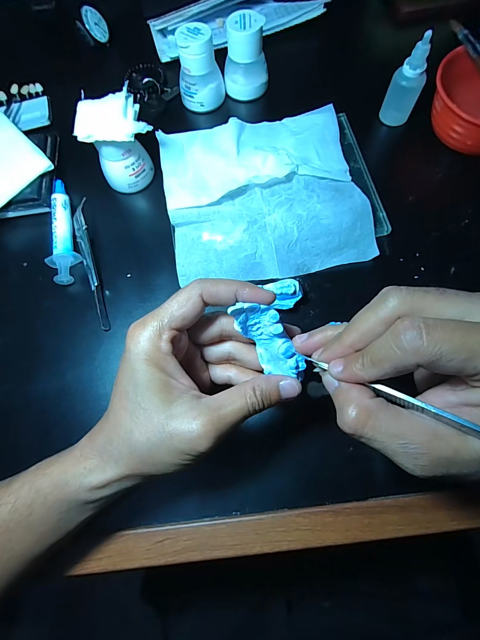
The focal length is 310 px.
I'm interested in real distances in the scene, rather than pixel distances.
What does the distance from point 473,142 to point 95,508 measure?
420 mm

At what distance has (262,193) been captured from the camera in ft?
0.958

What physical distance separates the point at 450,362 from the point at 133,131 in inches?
11.07

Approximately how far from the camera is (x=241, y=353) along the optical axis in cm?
20.6

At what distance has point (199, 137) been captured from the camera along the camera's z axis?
0.305 metres

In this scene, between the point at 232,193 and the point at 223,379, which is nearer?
the point at 223,379

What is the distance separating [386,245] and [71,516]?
31.6 centimetres

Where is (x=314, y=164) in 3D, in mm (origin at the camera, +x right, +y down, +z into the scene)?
(72, -151, 297)

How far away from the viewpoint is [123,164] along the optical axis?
0.291 metres

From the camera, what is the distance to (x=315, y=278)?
0.909 ft

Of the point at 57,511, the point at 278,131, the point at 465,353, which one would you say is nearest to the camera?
the point at 465,353

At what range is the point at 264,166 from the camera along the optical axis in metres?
0.293

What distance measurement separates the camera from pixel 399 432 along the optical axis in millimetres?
138

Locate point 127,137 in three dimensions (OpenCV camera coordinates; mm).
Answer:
(-95, -154, 257)

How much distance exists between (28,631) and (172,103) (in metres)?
1.393

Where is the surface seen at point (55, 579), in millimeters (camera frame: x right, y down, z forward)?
(-592, 832, 978)

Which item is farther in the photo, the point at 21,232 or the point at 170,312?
the point at 21,232

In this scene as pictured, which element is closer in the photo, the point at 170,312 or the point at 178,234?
the point at 170,312

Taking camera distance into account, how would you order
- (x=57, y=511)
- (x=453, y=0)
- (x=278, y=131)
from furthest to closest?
(x=453, y=0) → (x=278, y=131) → (x=57, y=511)

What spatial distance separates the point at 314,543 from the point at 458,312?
0.181 m

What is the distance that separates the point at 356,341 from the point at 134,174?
26.8 centimetres

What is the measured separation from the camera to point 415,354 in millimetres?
124

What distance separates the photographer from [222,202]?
0.292 metres
